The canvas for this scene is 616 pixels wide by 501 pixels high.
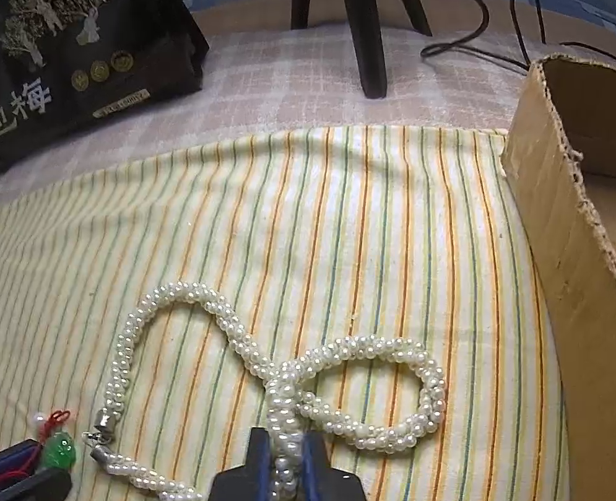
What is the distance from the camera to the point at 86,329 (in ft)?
0.504

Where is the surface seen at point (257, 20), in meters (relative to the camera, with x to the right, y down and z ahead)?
(-0.042, -0.223, 0.314)

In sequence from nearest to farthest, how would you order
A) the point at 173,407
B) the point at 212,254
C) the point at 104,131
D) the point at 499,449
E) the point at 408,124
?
the point at 499,449 < the point at 173,407 < the point at 212,254 < the point at 408,124 < the point at 104,131

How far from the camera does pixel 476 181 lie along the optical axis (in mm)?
166

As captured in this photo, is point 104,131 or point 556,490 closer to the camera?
point 556,490

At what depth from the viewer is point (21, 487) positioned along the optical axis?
0.094 meters

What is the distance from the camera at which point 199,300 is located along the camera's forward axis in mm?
151

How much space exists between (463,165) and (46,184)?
266 millimetres

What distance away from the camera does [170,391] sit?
132 mm

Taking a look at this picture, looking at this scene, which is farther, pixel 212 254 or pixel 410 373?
pixel 212 254

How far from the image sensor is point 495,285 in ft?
0.446

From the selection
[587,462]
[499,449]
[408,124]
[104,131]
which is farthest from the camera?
[104,131]

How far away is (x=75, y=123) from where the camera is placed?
248 mm

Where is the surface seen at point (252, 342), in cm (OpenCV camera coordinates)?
(-2.1, 3.4, 13.7)

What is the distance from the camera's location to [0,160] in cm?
25.8

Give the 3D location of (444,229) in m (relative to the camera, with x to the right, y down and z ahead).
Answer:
(0.057, -0.011, 0.152)

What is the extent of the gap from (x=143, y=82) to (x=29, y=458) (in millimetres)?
241

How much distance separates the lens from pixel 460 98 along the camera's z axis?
20.8 cm

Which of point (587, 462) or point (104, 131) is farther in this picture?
point (104, 131)

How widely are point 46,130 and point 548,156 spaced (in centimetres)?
32.4

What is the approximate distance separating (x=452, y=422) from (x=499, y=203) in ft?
0.327

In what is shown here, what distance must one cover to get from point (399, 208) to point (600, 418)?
0.113 meters

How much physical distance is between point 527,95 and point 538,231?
0.053 metres
